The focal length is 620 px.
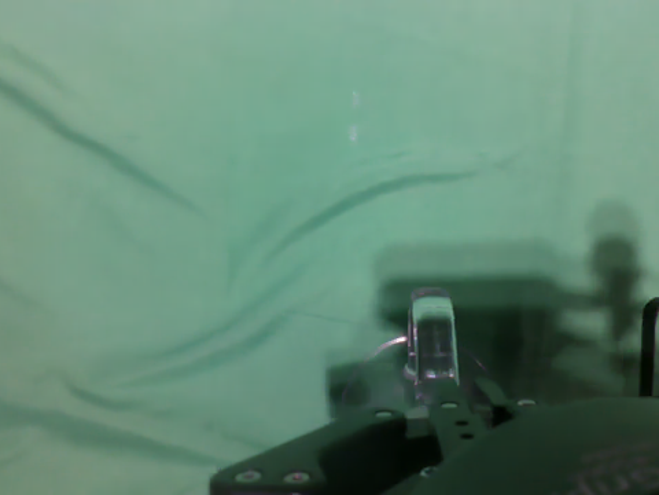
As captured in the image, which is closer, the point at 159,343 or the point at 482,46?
the point at 482,46

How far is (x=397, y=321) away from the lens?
0.346 metres

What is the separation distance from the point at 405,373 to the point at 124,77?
0.724 ft

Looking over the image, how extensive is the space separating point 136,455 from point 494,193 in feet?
0.824

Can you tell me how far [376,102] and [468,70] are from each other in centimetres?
5.2

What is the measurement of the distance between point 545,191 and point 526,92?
54 mm

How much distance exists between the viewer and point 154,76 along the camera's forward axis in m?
0.343

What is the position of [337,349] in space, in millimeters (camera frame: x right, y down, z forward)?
(4, 58, 350)

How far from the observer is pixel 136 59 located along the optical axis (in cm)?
34.3

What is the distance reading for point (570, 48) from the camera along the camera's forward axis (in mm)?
327

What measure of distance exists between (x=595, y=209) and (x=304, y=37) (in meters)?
0.184

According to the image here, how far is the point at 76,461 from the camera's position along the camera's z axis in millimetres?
365

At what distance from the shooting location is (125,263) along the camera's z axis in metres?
0.354

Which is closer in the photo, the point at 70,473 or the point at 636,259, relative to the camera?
the point at 636,259

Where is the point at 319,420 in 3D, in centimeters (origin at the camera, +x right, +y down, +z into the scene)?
(-0.6, 9.8, 35.3)

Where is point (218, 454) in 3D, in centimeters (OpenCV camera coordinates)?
(-6.3, 11.8, 35.9)

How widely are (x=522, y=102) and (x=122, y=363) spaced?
26.5 centimetres

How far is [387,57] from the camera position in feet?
1.096

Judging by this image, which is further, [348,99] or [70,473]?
[70,473]

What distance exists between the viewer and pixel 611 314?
33.8 cm

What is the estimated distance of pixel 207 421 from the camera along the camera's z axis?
14.09 inches
